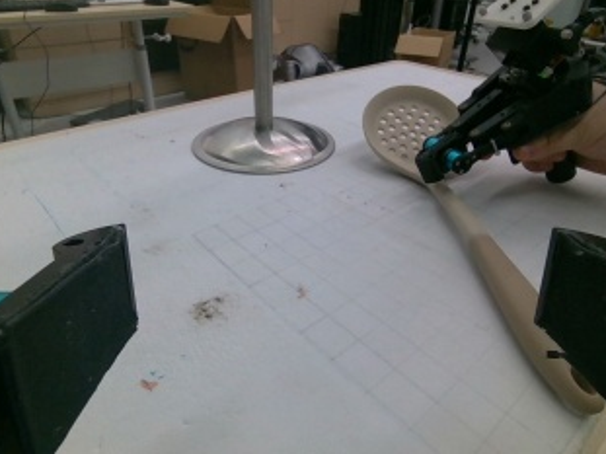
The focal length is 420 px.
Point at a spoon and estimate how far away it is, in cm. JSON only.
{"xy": [408, 112], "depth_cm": 42.3}
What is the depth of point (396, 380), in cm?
20.6
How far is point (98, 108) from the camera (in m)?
2.233
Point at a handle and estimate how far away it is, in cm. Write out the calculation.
Position in the image: (515, 293)
Opposite edges: (500, 306), (531, 287)
Size in the image = sqrt((531 - 500)^2 + (306 - 287)^2) = 36 px
Actual size: about 2.1 cm
Distance from the camera = focal length * actual size / size in the image = 420 * 2.1 / 36 = 24.5 cm
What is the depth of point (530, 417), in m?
0.190
